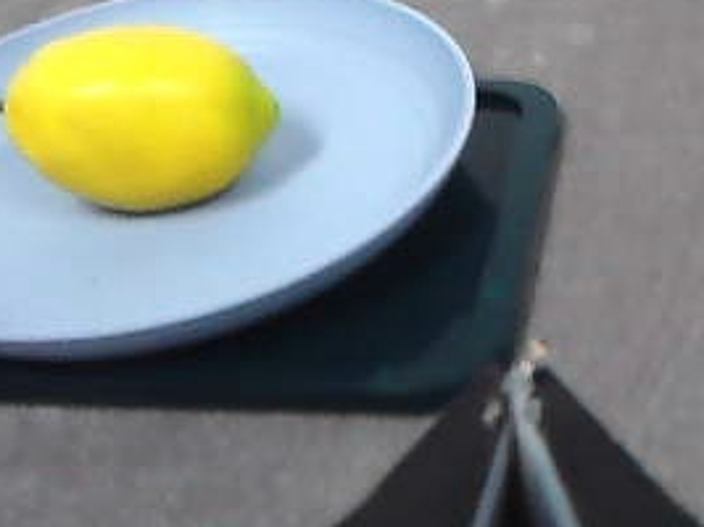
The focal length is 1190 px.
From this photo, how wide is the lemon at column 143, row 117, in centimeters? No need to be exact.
Probably around 8 cm.

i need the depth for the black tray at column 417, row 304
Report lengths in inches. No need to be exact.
It's 13 in away.

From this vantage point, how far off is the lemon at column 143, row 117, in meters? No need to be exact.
Approximately 0.34 m.

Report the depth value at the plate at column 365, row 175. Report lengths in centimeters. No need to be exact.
The camera is 38 cm from the plate at column 365, row 175.

